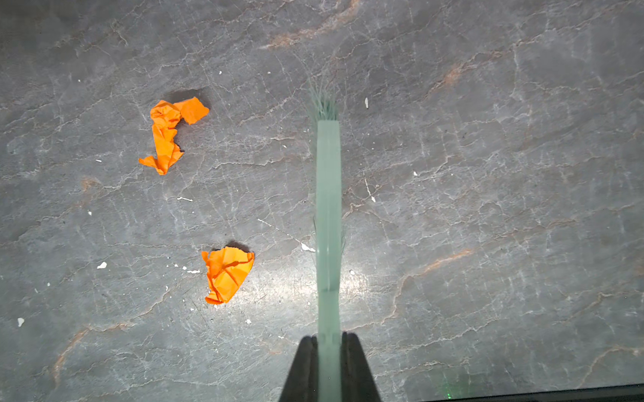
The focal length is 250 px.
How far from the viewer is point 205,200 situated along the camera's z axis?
0.863ft

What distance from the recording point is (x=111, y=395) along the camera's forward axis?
29.7cm

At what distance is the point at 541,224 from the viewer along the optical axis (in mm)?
257

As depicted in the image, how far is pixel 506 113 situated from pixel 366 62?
14.6cm

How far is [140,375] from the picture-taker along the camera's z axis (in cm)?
29.2

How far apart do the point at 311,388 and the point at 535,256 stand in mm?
303

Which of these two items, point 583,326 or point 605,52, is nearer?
point 605,52

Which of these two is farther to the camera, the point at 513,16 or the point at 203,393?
the point at 203,393

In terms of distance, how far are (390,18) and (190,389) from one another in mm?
430

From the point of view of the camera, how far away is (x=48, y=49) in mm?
247

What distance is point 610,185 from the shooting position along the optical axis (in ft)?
0.82

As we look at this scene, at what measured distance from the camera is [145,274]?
0.28 m

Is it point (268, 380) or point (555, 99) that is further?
point (268, 380)

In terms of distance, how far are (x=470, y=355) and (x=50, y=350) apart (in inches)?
18.87

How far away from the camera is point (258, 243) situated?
0.879ft

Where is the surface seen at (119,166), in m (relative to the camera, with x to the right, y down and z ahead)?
(-0.205, -0.033, 0.260)

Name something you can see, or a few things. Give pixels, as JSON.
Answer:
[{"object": "brush", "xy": [329, 199]}]

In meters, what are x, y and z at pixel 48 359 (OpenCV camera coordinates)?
(-0.313, 0.170, 0.292)
